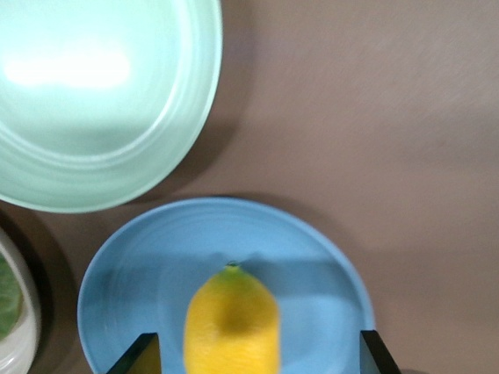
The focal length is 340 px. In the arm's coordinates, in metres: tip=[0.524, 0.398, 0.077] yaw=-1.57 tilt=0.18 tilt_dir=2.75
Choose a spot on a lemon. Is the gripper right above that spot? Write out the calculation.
Lemon: at (231, 334)
Where the gripper would land: (269, 292)
Gap right in the image ≈ -0.018 m
Gap up in the image ≈ -0.012 m
Image right, in the arm's axes = (cos(yaw), sin(yaw)) = (cos(-1.57), sin(-1.57)) = (0.001, -1.000)
Image up, in the arm's axes = (-sin(yaw), cos(yaw)) = (1.000, 0.001)
Move = gap right × image right + gap up × image up = -0.018 × (0.001, -1.000) + (-0.012) × (1.000, 0.001) = (-0.012, 0.018) m
New position = tip + move = (0.524, 0.398) + (-0.012, 0.018) = (0.512, 0.416) m
Length of the move = √((-0.012)² + 0.018²) = 0.022 m
Lined up (within 0.02 m)? 0.022 ≥ 0.02, so no
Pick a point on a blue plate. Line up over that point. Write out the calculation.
Blue plate: at (143, 276)
Where the gripper would land: (269, 292)
Gap right in the image ≈ -0.092 m
Gap up in the image ≈ -0.006 m, after correcting for the viewing angle (in raw pixels, the point is above the landing spot)
Image right, in the arm's axes = (cos(yaw), sin(yaw)) = (cos(-1.57), sin(-1.57)) = (0.001, -1.000)
Image up, in the arm's axes = (-sin(yaw), cos(yaw)) = (1.000, 0.001)
Move = gap right × image right + gap up × image up = -0.092 × (0.001, -1.000) + (-0.006) × (1.000, 0.001) = (-0.006, 0.092) m
New position = tip + move = (0.524, 0.398) + (-0.006, 0.092) = (0.518, 0.490) m
Length of the move = √((-0.006)² + 0.092²) = 0.092 m
Already lined up (within 0.02 m)? 0.092 ≥ 0.02, so no
